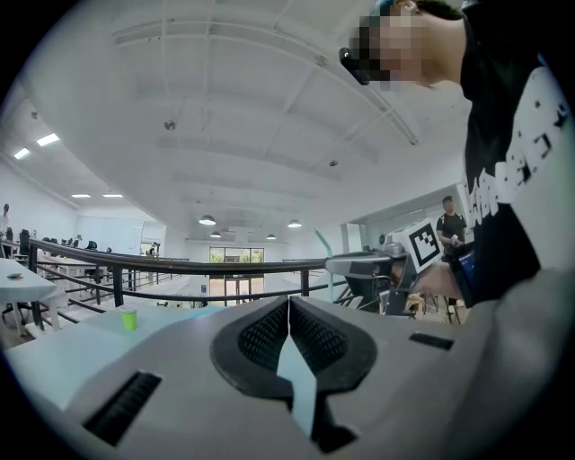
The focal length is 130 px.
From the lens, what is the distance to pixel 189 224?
560.4 cm

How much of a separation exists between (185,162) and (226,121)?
1.907 meters

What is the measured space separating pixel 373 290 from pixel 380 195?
4141 mm

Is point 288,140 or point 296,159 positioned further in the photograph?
point 296,159

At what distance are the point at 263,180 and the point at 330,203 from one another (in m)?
2.675

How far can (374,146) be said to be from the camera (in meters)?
2.862

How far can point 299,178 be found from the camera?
14.685 feet

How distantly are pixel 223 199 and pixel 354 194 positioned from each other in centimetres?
493.1

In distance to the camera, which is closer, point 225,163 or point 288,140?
point 288,140

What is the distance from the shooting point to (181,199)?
454.3 centimetres

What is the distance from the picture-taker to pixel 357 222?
215.56 inches

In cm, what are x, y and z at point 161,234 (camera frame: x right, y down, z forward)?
(-463.5, 12.1, 400.9)

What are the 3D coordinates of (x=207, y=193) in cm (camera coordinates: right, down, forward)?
(-300.7, -141.7, 466.4)

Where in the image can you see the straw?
(322, 240)

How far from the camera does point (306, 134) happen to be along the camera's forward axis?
2735mm

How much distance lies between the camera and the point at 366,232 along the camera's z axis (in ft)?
18.689

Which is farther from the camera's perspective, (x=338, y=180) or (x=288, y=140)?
(x=338, y=180)

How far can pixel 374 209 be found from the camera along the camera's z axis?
3.543 meters
